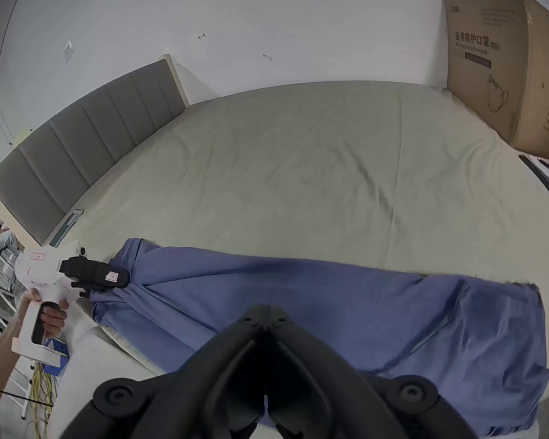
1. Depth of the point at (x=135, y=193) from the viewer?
About 47.9 cm.
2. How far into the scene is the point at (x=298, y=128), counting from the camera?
About 52.0 cm.
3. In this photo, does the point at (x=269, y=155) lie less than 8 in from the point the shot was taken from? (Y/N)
N.
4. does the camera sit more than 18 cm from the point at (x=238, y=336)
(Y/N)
N.
